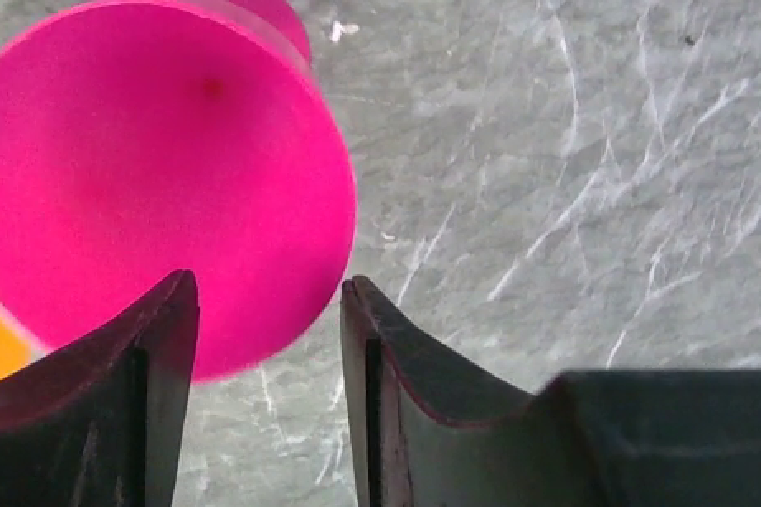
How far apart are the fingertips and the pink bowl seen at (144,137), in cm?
Close to 5.1 cm.
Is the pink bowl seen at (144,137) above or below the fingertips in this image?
The pink bowl seen at (144,137) appears above the fingertips in the image.
